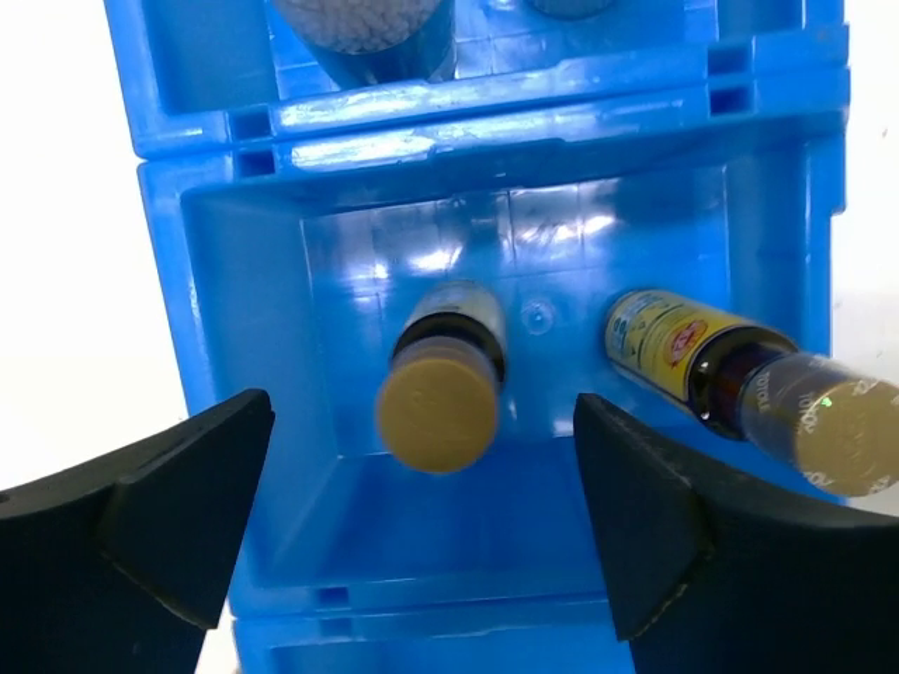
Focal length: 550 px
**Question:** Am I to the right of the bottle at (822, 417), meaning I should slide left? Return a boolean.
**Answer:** False

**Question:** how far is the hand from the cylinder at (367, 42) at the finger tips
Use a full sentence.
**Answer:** The separation between the fingertips and the cylinder at (367, 42) measures 10.7 centimeters.

